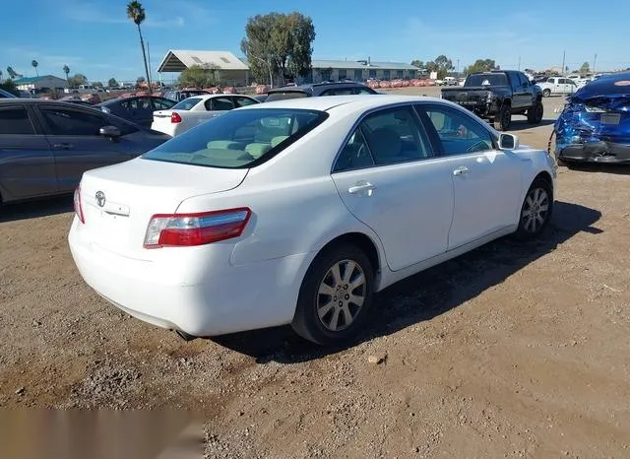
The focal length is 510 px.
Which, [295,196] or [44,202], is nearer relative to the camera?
[295,196]

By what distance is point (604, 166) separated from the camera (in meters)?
9.43

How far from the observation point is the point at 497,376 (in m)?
3.03

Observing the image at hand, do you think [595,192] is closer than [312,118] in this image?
No

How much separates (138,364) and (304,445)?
52.3 inches

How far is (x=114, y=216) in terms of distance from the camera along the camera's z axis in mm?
2998

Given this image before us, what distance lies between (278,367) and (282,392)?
269 mm

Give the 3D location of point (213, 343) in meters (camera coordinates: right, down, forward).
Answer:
(-0.70, 0.78, 3.52)

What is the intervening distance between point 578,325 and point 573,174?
5.94 m

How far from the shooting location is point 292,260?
2.95m

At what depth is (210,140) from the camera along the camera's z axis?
363cm

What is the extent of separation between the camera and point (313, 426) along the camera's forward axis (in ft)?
8.72

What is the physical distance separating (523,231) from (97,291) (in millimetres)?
3955

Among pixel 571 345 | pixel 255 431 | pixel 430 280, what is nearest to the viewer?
pixel 255 431

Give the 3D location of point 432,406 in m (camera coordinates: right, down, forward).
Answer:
(0.64, 0.96, 2.78)

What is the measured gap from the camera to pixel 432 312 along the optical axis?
385 centimetres

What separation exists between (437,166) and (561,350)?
5.05 ft

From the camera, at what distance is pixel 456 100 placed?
1555 centimetres

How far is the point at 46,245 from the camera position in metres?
5.63

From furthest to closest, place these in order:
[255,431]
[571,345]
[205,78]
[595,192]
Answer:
1. [205,78]
2. [595,192]
3. [571,345]
4. [255,431]

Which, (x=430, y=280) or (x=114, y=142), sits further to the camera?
(x=114, y=142)

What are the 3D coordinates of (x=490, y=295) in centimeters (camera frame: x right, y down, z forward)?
(141, 52, 412)

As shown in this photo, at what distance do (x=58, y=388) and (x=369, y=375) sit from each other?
6.06 ft
